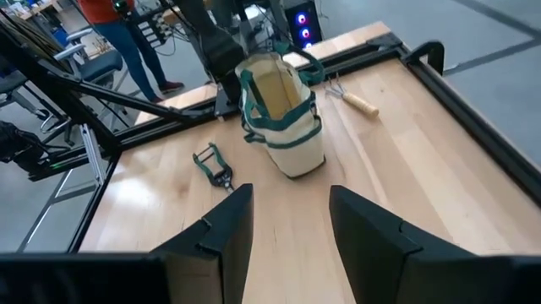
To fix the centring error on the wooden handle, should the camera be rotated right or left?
Right
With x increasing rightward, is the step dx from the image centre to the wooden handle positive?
Yes
